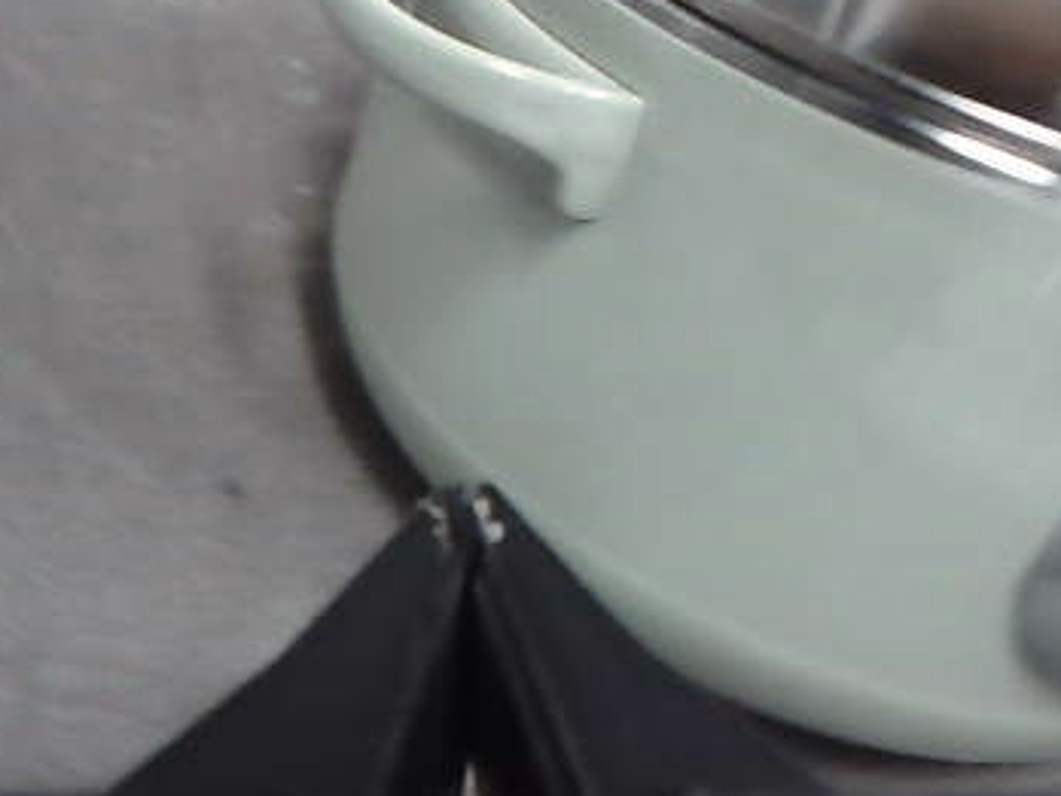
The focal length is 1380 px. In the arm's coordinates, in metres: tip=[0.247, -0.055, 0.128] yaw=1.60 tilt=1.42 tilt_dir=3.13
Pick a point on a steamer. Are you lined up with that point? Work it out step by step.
Steamer: at (809, 407)
Spot straight below the gripper: below the picture
Error right in the picture ≈ 0.067 m
Error up in the picture ≈ 0.083 m
Picture right, in the arm's axes = (cos(yaw), sin(yaw)) = (cos(1.60), sin(1.60)) = (-0.029, 1.000)
Picture up, in the arm's axes = (-sin(yaw), cos(yaw)) = (-1.000, -0.029)
Move = error right · picture right + error up · picture up = 0.067 · (-0.029, 1.000) + 0.083 · (-1.000, -0.029) = (-0.085, 0.065) m
New position = tip + move = (0.247, -0.055) + (-0.085, 0.065) = (0.162, 0.010) m
Length of the move = √((-0.085)² + 0.065²) = 0.107 m
Lined up (within 0.02 m)? 0.107 ≥ 0.02, so no
